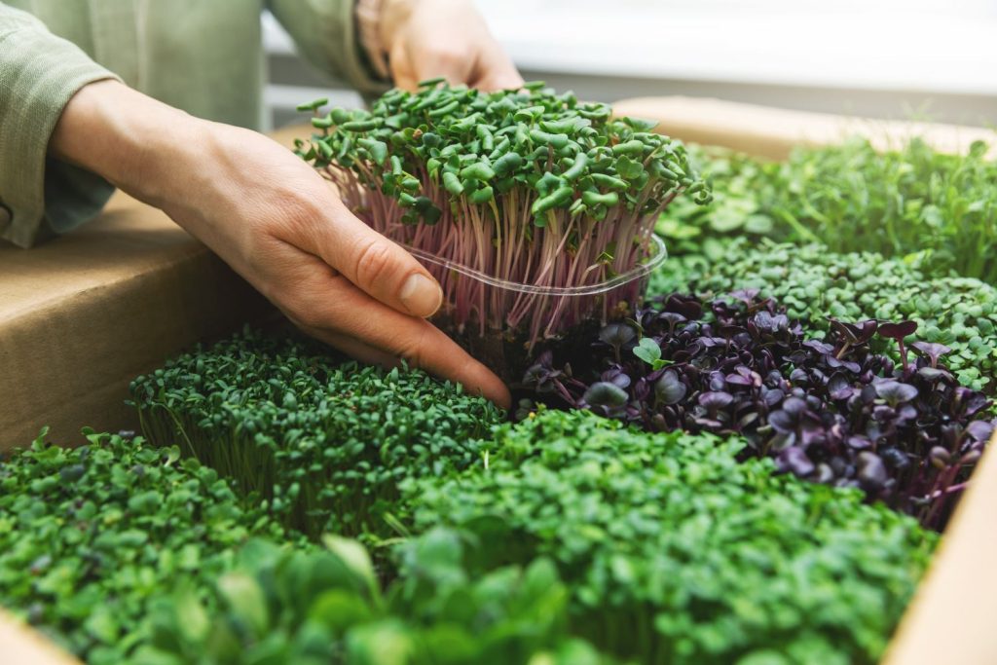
The green microgreens located at 506,192 from the spot at 548,321, distance?

4.6 cm

Could you estimate how far the green microgreens located at 506,192 is from the camera?

32.1 cm

Verify: the spot at 569,511 has smaller depth from the camera than the spot at 985,208. Return a boolean.

True

distance from camera to the spot at 548,321?

34.4 cm

distance camera the spot at 281,419

30.1 cm

